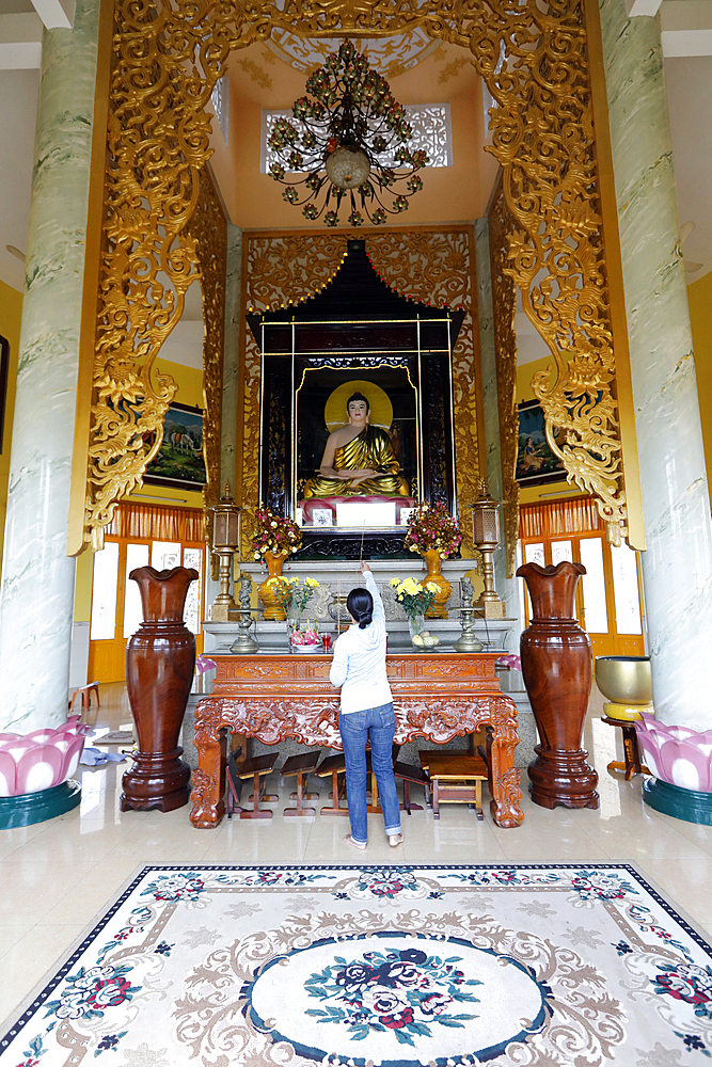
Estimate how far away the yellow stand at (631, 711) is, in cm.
398.8
